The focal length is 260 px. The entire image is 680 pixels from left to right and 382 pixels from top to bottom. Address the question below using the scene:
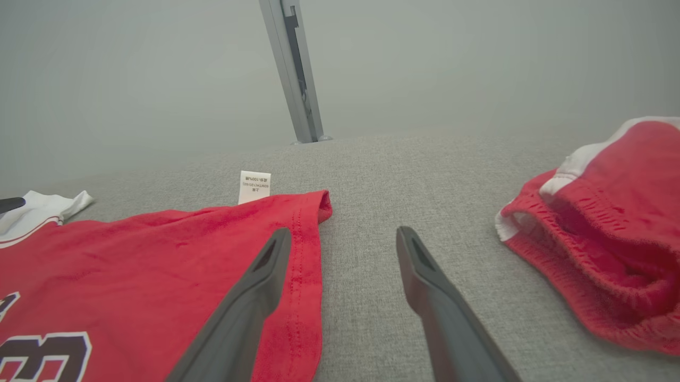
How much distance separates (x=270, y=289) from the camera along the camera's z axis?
3.16 inches

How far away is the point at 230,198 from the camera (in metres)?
0.25

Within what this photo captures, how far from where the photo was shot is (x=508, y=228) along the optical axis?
0.17 metres

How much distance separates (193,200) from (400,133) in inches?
9.58

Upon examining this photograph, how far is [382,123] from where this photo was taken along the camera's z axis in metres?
0.62

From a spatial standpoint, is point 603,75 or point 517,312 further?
point 603,75

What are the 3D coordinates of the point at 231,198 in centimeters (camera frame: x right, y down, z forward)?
(-10.3, -1.2, 24.8)

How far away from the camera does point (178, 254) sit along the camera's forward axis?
0.610 ft

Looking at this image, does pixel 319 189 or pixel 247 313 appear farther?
pixel 319 189

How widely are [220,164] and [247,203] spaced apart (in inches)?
5.72

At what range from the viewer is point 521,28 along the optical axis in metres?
0.49

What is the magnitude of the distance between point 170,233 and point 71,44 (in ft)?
2.09

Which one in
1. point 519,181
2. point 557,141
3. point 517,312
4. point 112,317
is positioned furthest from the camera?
point 557,141

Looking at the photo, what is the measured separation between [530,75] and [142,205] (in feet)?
2.36

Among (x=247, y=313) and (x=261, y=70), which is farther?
(x=261, y=70)

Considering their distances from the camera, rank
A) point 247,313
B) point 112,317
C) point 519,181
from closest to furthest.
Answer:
point 247,313 < point 112,317 < point 519,181

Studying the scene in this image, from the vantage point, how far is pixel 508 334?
0.13 meters

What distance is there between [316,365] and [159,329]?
0.10 meters

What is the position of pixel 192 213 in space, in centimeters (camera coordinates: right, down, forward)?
(-12.1, 0.2, 21.3)

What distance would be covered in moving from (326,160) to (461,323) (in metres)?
0.25

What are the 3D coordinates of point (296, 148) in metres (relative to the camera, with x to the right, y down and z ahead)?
(-0.057, -0.082, 0.342)

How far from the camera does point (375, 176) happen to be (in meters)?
0.25

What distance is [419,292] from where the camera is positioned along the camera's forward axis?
0.08 metres
